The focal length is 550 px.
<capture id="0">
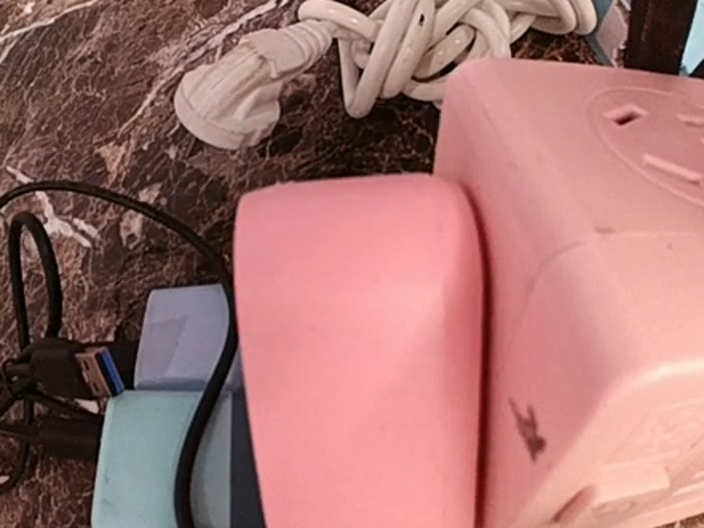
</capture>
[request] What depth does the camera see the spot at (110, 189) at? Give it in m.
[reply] 0.219 meters
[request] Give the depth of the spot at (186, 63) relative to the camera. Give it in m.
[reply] 0.229 meters
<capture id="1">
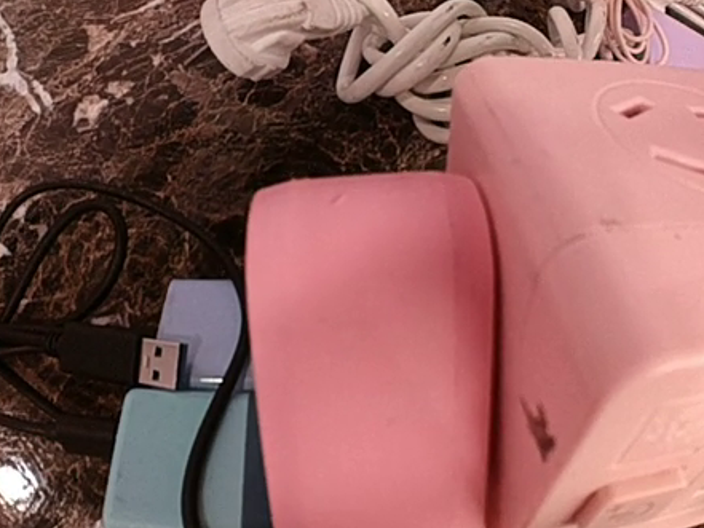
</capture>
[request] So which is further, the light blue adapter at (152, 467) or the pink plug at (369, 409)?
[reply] the light blue adapter
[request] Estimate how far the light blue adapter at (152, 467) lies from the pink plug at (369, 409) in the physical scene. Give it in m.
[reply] 0.074 meters
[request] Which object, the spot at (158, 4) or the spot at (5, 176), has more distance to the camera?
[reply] the spot at (158, 4)
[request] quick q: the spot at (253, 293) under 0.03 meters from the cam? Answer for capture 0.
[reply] no
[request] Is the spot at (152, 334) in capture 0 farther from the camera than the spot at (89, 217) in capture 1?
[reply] no
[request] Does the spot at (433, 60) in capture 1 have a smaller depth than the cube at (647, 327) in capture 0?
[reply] no
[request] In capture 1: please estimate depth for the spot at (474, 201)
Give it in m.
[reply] 0.065 meters
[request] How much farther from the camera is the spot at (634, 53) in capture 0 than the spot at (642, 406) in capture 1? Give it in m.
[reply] 0.042 meters
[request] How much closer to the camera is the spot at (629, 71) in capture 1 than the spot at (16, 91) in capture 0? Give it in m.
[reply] 0.161 meters
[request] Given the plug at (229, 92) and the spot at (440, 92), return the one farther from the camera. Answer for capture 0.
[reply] the spot at (440, 92)
